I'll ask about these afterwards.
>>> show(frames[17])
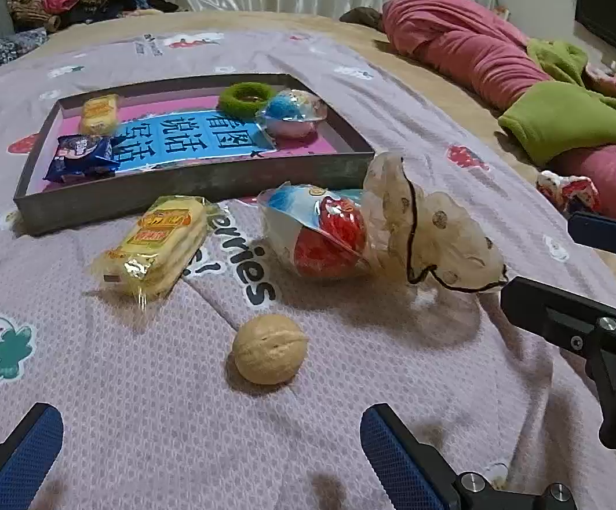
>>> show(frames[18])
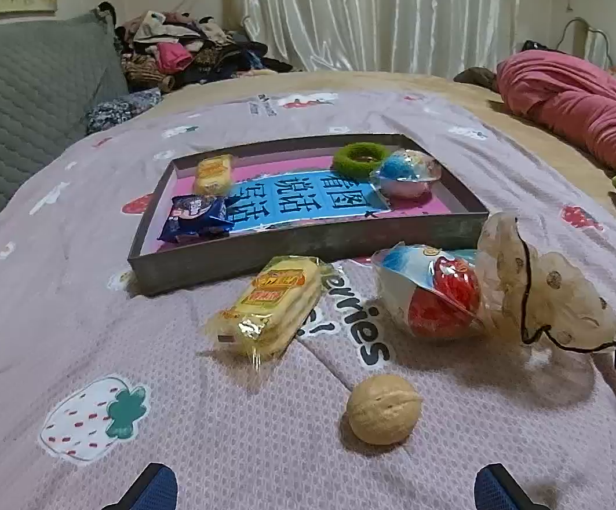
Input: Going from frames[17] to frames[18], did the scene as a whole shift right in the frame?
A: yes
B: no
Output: A: yes
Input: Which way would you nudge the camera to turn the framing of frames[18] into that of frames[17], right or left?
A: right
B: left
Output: A: right
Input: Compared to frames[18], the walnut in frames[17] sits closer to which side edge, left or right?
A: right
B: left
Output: B: left
